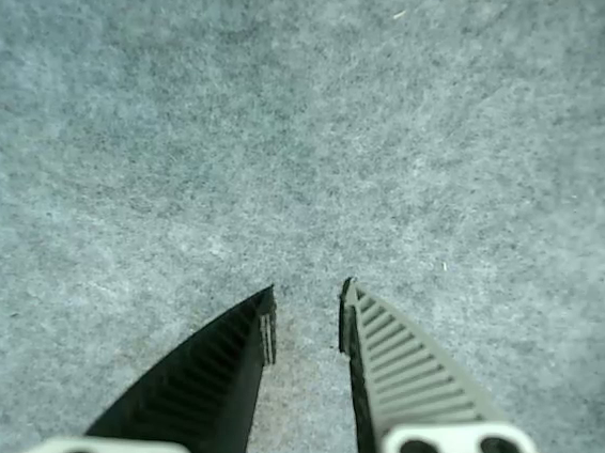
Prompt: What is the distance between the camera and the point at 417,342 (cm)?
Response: Approximately 10.3 centimeters

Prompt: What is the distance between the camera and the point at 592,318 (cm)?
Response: Approximately 15.4 centimeters

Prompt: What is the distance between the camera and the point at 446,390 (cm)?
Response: Approximately 8.9 centimeters

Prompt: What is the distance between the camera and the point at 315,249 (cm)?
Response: Approximately 14.5 centimeters

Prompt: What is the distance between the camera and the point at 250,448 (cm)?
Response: Approximately 17.4 centimeters

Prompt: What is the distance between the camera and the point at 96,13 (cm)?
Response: Approximately 12.2 centimeters

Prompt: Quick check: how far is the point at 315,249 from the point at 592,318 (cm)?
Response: Approximately 9.1 centimeters

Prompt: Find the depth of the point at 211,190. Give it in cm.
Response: Approximately 13.9 centimeters

